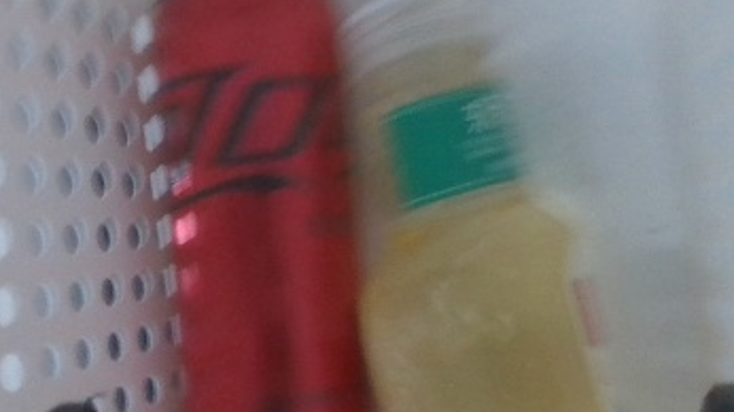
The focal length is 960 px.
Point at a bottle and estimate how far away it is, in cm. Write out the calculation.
Position in the image: (472, 342)
Edges: (363, 331), (569, 283)
Apparent span = √((569 - 363)² + (331 - 283)²) = 212 px
Physical span ≈ 5.3 cm
Distance = focal length · physical span / apparent span = 960 · 5.3 / 212 = 24.0 cm
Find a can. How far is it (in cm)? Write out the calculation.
Position in the image: (247, 103)
Edges: (173, 252), (352, 234)
Apparent span = √((352 - 173)² + (252 - 234)²) = 180 px
Physical span ≈ 5.2 cm
Distance = focal length · physical span / apparent span = 960 · 5.2 / 180 = 27.7 cm
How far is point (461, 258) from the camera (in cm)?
23.2
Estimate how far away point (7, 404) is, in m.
0.222
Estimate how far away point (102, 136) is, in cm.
27.2
